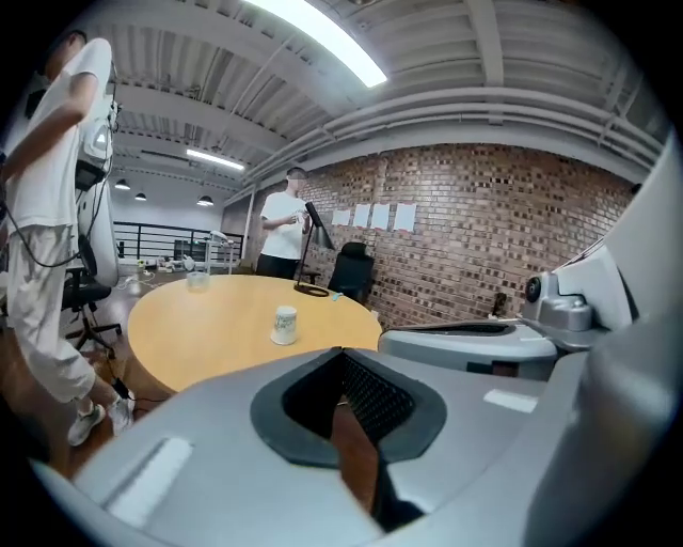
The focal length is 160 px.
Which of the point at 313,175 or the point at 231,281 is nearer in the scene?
the point at 231,281

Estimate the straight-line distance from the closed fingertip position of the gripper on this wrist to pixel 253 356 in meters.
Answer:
0.349

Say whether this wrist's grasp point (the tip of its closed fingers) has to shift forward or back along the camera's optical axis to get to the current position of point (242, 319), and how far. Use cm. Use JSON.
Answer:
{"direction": "forward", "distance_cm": 36.8}

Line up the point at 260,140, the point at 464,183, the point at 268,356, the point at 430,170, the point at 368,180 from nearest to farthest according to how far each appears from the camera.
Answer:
the point at 268,356, the point at 464,183, the point at 430,170, the point at 368,180, the point at 260,140

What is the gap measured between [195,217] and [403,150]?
6.291 m

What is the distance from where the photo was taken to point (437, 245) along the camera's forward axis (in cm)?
144.0

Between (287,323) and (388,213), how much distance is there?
1721 millimetres

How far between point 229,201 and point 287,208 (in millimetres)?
5059

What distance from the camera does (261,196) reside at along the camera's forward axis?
4.024 meters

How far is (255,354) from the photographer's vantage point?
1.131 ft

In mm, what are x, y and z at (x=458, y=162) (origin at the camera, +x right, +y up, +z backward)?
(1213, 1131, -1269)

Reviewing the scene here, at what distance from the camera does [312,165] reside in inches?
105.79

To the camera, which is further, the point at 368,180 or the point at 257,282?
the point at 368,180

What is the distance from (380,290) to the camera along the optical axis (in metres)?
1.810

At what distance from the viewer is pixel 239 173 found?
3890 millimetres

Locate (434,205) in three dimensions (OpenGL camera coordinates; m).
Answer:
(0.950, 0.674, -1.445)

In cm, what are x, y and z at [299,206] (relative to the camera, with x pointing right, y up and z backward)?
(-41.6, 64.0, -149.7)

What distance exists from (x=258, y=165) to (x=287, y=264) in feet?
10.162

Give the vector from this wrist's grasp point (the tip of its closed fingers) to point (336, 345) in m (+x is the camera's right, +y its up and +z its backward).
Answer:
(-0.023, -0.171, -0.353)

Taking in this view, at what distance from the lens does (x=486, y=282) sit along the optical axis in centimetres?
115.6

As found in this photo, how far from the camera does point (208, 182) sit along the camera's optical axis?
391.4 cm

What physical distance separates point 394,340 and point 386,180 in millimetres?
2110

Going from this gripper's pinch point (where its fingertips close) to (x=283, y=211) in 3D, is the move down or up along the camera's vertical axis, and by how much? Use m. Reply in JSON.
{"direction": "up", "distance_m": 0.627}

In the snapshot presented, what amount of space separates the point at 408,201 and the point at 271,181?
367.6 centimetres

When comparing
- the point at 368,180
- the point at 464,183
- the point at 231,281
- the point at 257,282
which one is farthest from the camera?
the point at 368,180

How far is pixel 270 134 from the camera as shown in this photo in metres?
2.310

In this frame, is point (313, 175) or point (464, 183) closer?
point (464, 183)
